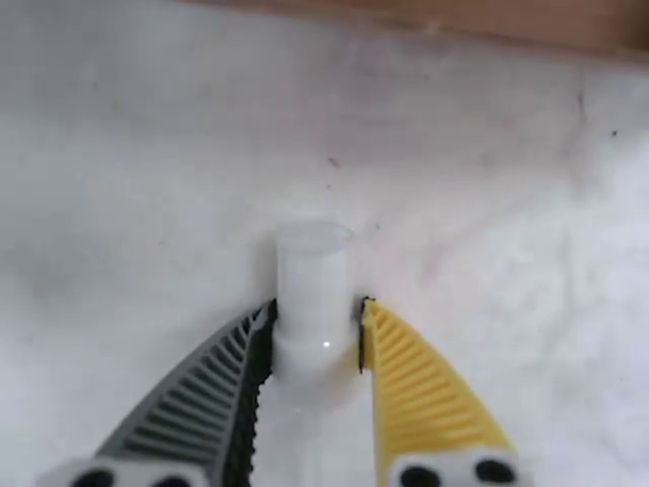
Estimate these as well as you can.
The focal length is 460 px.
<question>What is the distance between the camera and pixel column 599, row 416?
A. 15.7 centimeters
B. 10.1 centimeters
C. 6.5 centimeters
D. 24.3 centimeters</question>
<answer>A. 15.7 centimeters</answer>
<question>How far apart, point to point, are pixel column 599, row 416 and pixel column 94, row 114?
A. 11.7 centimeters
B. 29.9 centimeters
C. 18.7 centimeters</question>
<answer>C. 18.7 centimeters</answer>
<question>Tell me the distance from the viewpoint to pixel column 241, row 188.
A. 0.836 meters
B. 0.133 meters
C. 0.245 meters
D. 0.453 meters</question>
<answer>B. 0.133 meters</answer>
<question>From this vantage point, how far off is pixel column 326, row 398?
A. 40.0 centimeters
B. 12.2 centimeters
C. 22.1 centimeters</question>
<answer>B. 12.2 centimeters</answer>
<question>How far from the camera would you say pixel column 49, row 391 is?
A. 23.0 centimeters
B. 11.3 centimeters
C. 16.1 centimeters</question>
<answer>C. 16.1 centimeters</answer>
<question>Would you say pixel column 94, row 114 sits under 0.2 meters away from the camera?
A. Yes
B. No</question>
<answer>A. Yes</answer>
